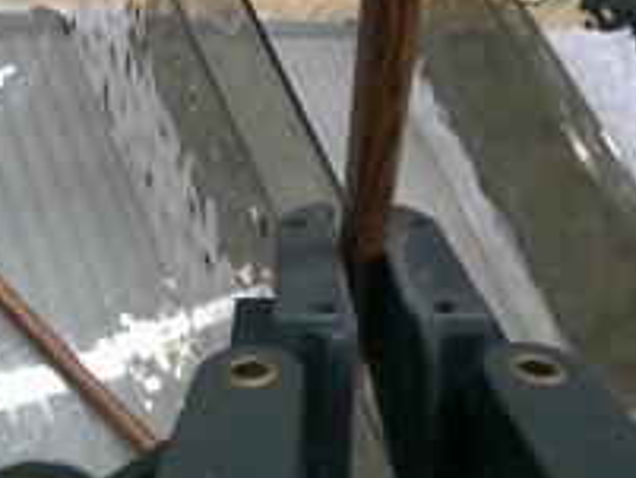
> Check which of the spot at pixel <175, 359> and the spot at pixel <561, 166> is farther from the camera. Reply in plain English.
The spot at pixel <561, 166>, I'd say.
> Can you tell me which is farther away, the spot at pixel <574, 178> or the spot at pixel <159, 30>? Reply in plain English.
The spot at pixel <574, 178> lies farther out.
> what is the distance from camera to the spot at pixel <80, 311> minus the distance to the spot at pixel <412, 321>
Roughly is fine. Reply in plain English.
Estimated 6 inches.
> Give me the depth of the spot at pixel <577, 36>. Roughly is fine. Reply in plain English.
Approximately 19 inches.
> Tell me how far it is between the spot at pixel <80, 311> and the spot at pixel <577, 36>. Roughly is fine. Reply in plain English.
It comes to 16 inches.
> In three-dimensional space, how far apart are the spot at pixel <412, 321> and the spot at pixel <159, 30>? Roughly is fine. Reply in plain English.
I'd say 7 inches.
